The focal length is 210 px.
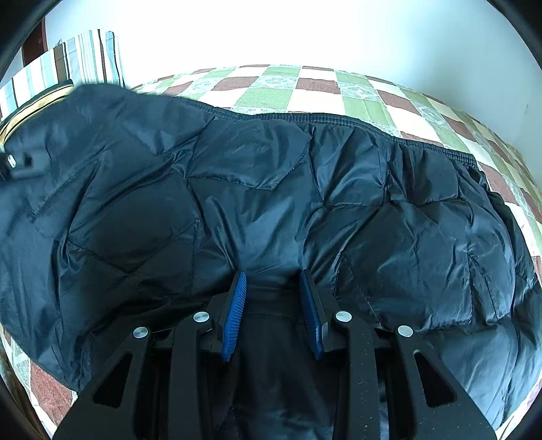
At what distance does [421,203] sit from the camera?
140 millimetres

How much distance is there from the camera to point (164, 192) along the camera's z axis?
0.480 ft

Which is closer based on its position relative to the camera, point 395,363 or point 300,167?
point 395,363

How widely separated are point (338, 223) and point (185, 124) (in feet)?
0.532

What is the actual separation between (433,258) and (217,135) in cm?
19.5

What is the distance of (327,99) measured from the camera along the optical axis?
1.041 ft

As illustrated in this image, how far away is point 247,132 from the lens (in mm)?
159

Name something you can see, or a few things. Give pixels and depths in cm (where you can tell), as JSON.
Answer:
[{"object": "striped pillows", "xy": [68, 64]}, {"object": "bedspread", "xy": [281, 91], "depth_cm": 34.1}]

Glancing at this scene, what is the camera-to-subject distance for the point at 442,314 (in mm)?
91

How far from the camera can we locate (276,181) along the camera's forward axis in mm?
145

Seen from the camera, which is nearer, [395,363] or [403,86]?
[395,363]

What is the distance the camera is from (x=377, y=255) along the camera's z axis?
0.388ft

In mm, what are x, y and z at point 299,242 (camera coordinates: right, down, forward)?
(16, 9, 130)

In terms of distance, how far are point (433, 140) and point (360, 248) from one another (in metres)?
0.302

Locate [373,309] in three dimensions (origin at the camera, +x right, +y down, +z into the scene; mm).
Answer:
(57, 47, 103)

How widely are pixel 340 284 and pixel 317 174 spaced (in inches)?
3.11

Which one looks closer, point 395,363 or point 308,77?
point 395,363

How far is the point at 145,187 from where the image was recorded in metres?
0.148
